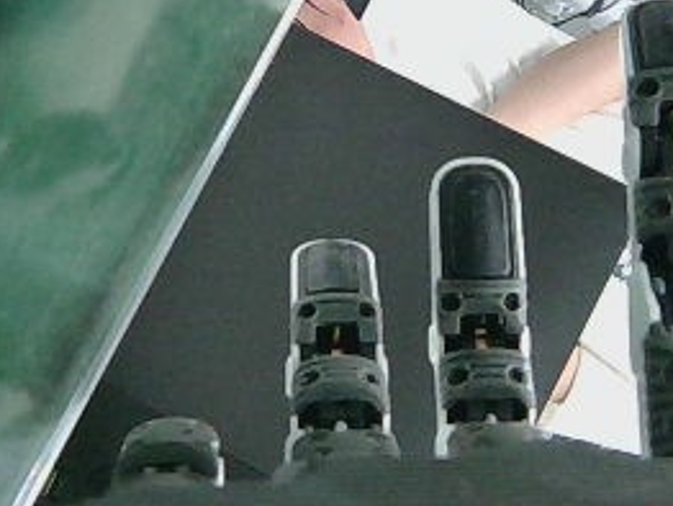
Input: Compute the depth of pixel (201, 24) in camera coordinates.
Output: Somewhere near 19.2 cm.
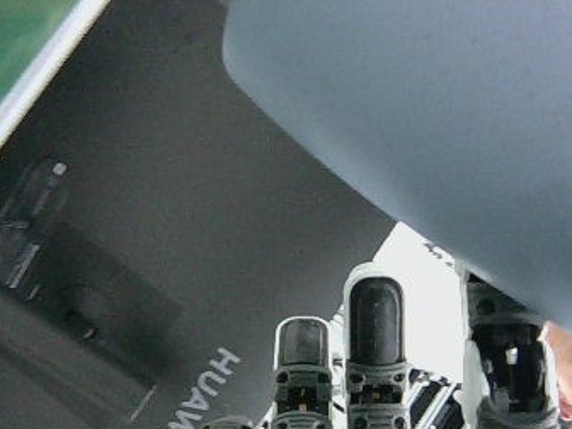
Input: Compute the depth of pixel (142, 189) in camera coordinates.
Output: Somewhere near 62.0 cm.
